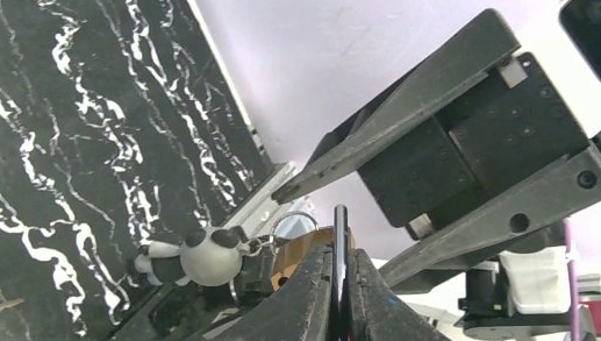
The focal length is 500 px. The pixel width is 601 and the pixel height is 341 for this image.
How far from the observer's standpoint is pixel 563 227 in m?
0.35

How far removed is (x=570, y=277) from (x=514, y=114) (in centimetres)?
33.0

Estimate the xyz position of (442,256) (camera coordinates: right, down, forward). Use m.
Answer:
(0.057, 0.034, 0.195)

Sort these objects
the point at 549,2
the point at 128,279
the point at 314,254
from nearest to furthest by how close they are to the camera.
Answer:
the point at 314,254
the point at 128,279
the point at 549,2

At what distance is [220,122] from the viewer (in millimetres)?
754

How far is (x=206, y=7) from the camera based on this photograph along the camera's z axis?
78.0 cm

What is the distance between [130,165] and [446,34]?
1.434 feet

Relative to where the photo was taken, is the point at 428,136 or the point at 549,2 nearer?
the point at 428,136

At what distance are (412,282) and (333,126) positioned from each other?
59.7 centimetres

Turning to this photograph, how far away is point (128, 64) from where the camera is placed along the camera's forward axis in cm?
63.1

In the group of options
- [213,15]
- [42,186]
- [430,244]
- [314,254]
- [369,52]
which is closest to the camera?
[314,254]

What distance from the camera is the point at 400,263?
7.66 inches

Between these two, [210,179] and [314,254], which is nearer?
[314,254]

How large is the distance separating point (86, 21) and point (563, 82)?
0.54m

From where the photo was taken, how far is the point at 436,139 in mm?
233

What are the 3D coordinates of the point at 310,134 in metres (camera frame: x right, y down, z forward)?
(0.020, -0.059, 0.839)

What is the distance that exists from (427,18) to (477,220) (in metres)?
0.53

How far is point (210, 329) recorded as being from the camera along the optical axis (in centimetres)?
63.8

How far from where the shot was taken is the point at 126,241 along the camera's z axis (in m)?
0.57

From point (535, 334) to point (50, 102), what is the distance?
0.56m

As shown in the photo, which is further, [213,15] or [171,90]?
[213,15]

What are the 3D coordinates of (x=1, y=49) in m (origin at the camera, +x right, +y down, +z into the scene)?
(-0.280, -0.113, 0.504)

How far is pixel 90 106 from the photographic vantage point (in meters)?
0.57
